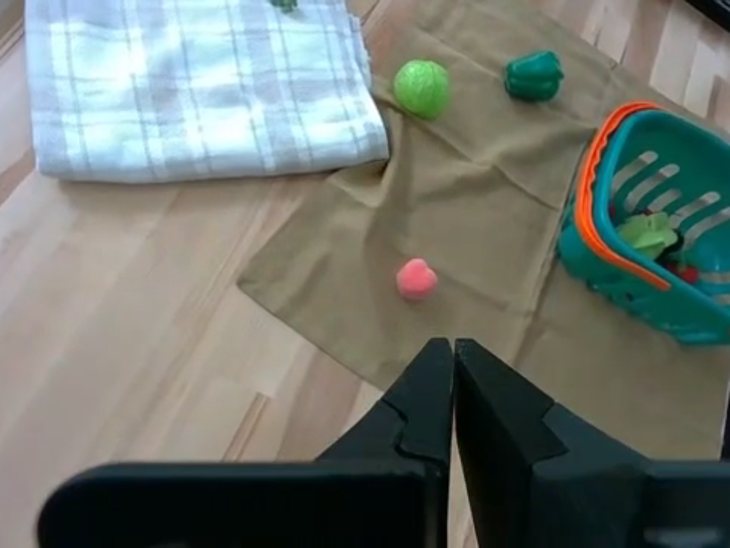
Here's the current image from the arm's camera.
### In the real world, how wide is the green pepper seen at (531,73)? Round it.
roughly 2 inches

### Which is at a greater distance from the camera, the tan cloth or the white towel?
The tan cloth, it's more distant.

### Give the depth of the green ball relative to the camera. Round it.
The green ball sits about 17 inches away.

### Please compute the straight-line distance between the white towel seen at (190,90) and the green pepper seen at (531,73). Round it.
Looks like 12 inches.

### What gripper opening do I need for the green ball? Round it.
Somewhere near 2 inches.

